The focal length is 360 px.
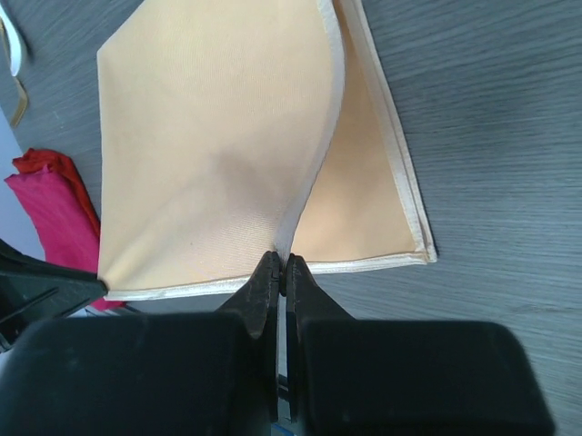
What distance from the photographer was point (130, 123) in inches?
12.11

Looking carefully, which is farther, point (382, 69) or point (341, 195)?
point (341, 195)

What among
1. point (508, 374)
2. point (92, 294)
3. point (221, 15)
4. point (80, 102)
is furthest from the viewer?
point (80, 102)

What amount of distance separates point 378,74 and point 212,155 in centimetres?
12.2

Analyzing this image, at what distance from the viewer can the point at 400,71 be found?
0.194 meters

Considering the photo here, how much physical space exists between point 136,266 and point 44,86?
383 millimetres

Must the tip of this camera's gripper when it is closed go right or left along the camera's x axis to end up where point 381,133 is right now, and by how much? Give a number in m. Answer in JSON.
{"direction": "right", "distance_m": 0.056}

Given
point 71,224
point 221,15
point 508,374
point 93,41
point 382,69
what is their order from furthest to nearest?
point 71,224, point 93,41, point 221,15, point 382,69, point 508,374

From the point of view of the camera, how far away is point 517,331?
0.695ft

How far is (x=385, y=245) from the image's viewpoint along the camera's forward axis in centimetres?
24.4

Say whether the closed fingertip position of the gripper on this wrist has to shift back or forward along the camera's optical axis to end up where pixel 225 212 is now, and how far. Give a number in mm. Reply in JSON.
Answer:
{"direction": "forward", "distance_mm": 76}

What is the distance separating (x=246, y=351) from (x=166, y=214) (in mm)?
237

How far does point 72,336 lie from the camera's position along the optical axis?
3.3 centimetres

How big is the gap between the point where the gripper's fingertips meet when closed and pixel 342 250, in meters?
0.126

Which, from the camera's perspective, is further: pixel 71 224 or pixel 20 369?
pixel 71 224

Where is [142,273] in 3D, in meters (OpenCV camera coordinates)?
(-0.112, 0.042, 0.266)

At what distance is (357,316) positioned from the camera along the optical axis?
29.1cm

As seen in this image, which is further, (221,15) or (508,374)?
(221,15)

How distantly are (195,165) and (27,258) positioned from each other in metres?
0.174

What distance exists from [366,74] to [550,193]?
0.115m

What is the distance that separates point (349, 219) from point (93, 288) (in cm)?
21.9

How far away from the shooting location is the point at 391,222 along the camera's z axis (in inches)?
9.19

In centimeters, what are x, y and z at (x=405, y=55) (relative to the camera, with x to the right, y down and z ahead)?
(6.0, -8.7, 18.9)

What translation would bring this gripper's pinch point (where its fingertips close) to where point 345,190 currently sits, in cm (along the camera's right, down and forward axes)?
(3.9, -3.7, 9.8)

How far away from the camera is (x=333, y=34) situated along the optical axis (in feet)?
0.665

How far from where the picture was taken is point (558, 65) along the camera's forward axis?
6.01 inches

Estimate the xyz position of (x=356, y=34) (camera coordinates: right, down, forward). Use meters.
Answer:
(0.036, -0.104, 0.200)
